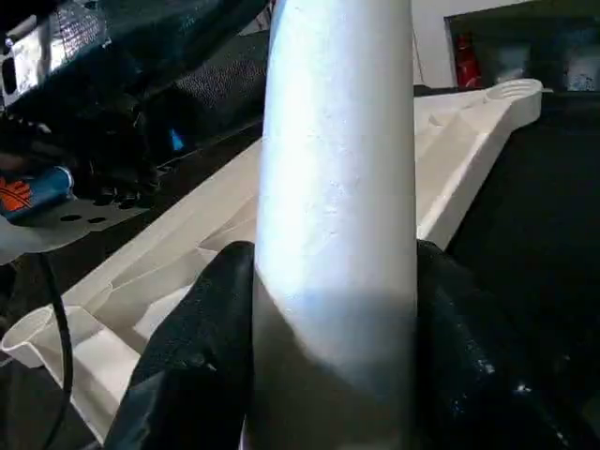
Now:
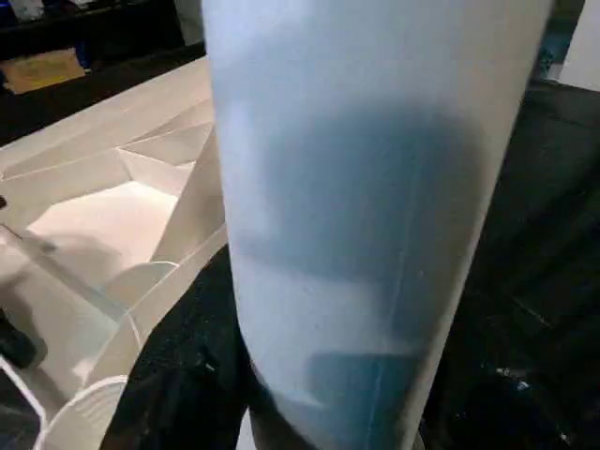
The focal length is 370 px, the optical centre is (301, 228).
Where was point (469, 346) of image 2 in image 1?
on the gripper
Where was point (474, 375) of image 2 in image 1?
on the gripper
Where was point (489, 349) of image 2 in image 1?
on the gripper
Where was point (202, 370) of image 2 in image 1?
on the gripper
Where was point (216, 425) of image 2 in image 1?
on the gripper
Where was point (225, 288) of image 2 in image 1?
on the gripper
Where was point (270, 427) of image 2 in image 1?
on the gripper
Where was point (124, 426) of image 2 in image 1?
on the gripper
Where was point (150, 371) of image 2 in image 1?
on the gripper
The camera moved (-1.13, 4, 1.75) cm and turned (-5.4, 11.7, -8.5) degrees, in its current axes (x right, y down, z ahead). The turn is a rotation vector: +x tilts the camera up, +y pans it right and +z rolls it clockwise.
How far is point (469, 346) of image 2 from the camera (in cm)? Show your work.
In image 1: it moves with the camera, so can't triangulate
Estimated depth ≈ 6.6 cm
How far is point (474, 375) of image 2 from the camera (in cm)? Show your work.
In image 1: it moves with the camera, so can't triangulate
Estimated depth ≈ 6.3 cm
